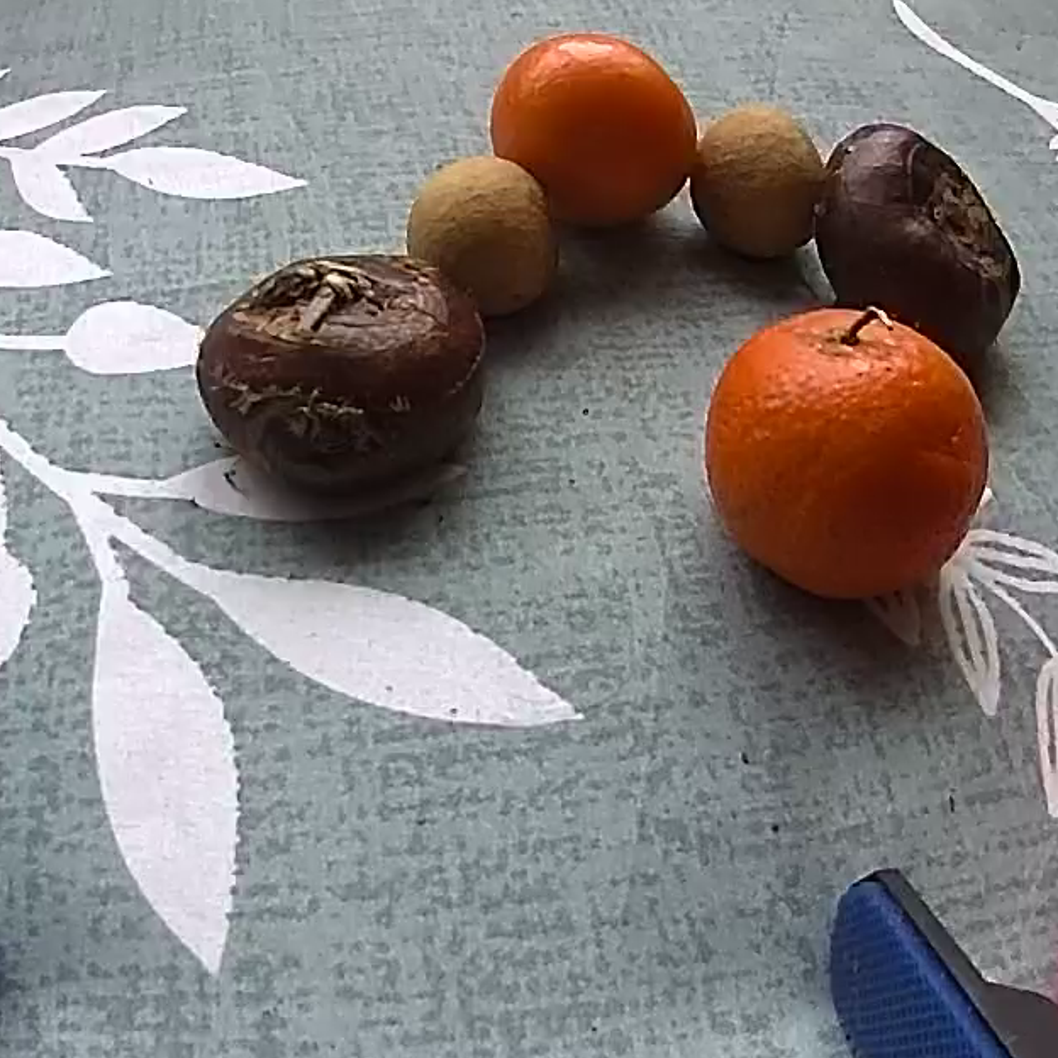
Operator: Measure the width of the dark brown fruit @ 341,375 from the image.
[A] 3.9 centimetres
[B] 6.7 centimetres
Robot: A
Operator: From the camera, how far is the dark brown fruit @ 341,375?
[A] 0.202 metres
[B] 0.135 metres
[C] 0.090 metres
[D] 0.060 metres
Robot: B
